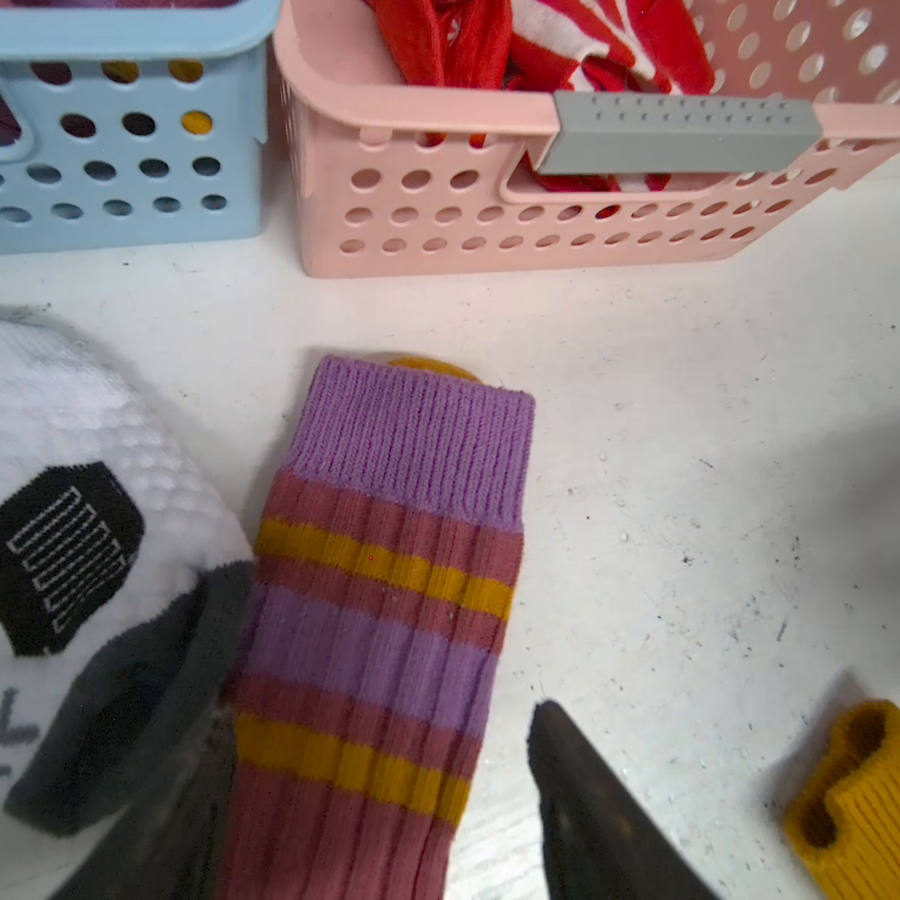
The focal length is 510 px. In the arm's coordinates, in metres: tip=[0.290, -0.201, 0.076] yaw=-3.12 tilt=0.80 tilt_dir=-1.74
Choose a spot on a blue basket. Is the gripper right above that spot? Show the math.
Blue basket: at (127, 34)
Where the gripper would land: (344, 689)
Gap right in the image: about -0.055 m
Gap up in the image: about 0.125 m
Image right, in the arm's axes = (cos(yaw), sin(yaw)) = (cos(-3.12), sin(-3.12)) = (-1.000, -0.022)
Image up, in the arm's axes = (-sin(yaw), cos(yaw)) = (0.022, -1.000)
Move = gap right * image right + gap up * image up = -0.055 * (-1.000, -0.022) + 0.125 * (0.022, -1.000) = (0.058, -0.124) m
Target = tip + move = (0.290, -0.201) + (0.058, -0.124) = (0.348, -0.325) m
Length of the move = sqrt(0.058^2 + (-0.124)^2) = 0.137 m
Lined up (within 0.02 m)? 0.137 >= 0.02, so no
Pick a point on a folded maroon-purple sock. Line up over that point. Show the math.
Folded maroon-purple sock: at (384, 622)
Where the gripper would land: (344, 689)
Gap right in the image: about 0.012 m
Gap up in the image: about 0.017 m
Image right, in the arm's axes = (cos(yaw), sin(yaw)) = (cos(-3.12), sin(-3.12)) = (-1.000, -0.022)
Image up, in the arm's axes = (-sin(yaw), cos(yaw)) = (0.022, -1.000)
Move = gap right * image right + gap up * image up = 0.012 * (-1.000, -0.022) + 0.017 * (0.022, -1.000) = (-0.012, -0.017) m
Target = tip + move = (0.290, -0.201) + (-0.012, -0.017) = (0.278, -0.218) m
Length of the move = sqrt((-0.012)^2 + (-0.017)^2) = 0.021 m
Lined up already (within 0.02 m)? 0.021 >= 0.02, so no
